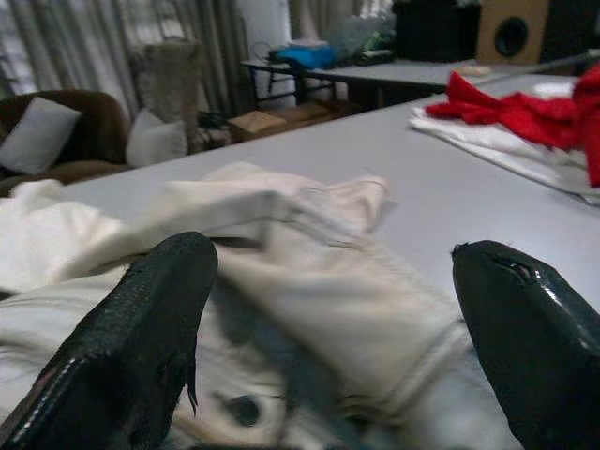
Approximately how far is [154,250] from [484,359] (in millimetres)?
78

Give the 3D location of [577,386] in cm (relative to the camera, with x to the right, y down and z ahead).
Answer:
(4.3, 2.5, 5.9)

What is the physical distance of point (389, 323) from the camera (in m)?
0.144

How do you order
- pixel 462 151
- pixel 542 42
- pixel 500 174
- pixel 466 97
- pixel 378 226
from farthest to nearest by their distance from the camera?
pixel 542 42
pixel 466 97
pixel 462 151
pixel 500 174
pixel 378 226

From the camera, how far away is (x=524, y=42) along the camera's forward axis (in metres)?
1.043

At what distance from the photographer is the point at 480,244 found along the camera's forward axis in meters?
0.089

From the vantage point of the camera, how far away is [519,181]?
0.423 metres

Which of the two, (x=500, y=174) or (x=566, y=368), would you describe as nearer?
(x=566, y=368)

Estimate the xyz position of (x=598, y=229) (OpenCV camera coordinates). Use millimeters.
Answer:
(261, 2, 328)

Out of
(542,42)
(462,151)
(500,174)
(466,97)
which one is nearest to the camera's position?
(500,174)

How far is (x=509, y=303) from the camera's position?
0.075 meters

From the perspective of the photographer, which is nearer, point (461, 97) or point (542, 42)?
point (461, 97)

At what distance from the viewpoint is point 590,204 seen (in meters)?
0.365

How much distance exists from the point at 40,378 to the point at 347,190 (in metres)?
0.357

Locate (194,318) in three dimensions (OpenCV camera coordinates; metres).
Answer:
(-0.024, 0.021, 0.087)

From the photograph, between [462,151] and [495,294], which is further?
[462,151]

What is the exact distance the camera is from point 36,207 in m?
0.391

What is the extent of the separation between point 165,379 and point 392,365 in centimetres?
9.4

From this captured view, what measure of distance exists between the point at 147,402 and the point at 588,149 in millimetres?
452

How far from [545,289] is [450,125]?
1.977 ft

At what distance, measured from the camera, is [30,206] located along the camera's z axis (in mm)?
389

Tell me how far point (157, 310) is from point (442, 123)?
645 millimetres

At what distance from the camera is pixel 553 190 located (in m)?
0.397
